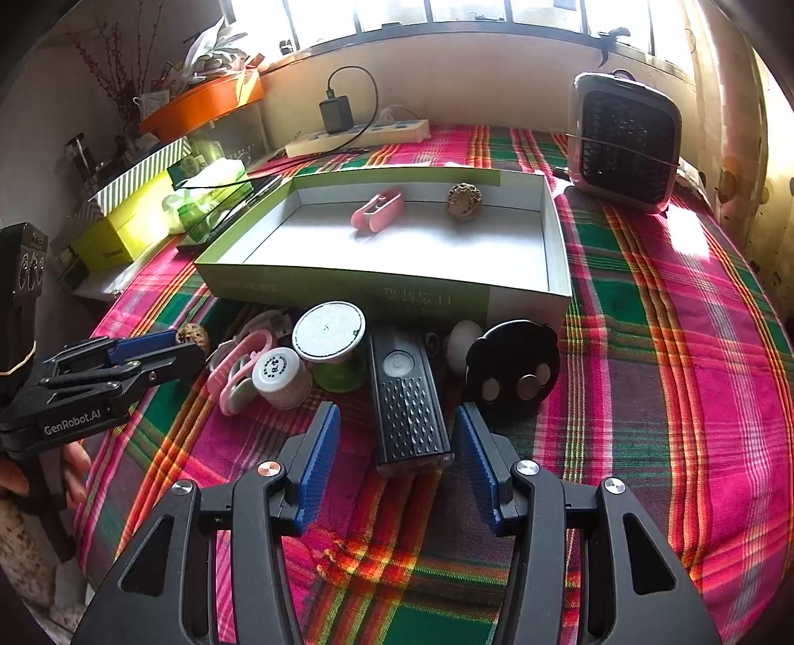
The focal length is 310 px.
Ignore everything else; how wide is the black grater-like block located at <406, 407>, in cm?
Close to 2.4 cm.

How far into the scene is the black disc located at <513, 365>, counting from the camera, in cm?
Somewhere near 11.8 cm.

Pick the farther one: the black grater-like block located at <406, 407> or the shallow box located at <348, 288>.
The shallow box lies farther out.

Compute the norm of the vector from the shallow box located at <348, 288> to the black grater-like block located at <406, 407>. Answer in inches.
Roughly 2.9 in.

